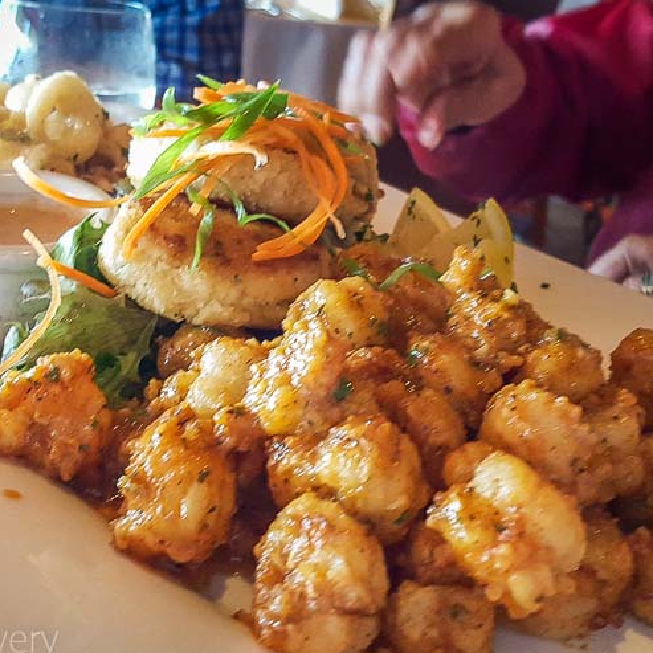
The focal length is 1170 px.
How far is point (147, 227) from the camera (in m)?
0.32
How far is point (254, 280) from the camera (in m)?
0.32
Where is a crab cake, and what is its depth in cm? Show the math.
Pixel: (278, 182)
Edges: (127, 163), (382, 195)
Span in the image = √((382 - 127)² + (195 - 163)²) = 257 px
True span ≈ 7.3 cm
Distance = focal length · true span / span in the image = 1170 · 7.3 / 257 = 33.2 cm
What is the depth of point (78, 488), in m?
0.29
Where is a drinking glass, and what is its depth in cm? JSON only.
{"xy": [77, 44], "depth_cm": 53.5}
